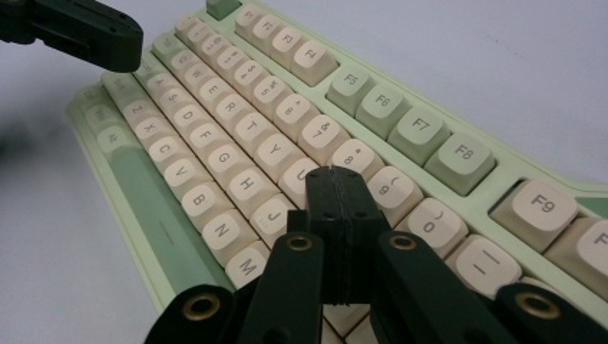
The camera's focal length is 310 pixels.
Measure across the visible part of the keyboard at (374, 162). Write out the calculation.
Actual span ≈ 21.6 cm
Edges: (83, 151), (546, 169)
Apparent span = √((546 − 83)² + (169 − 151)²) = 463 px
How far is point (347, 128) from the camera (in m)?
0.133
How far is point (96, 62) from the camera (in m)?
0.147
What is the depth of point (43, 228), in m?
0.173
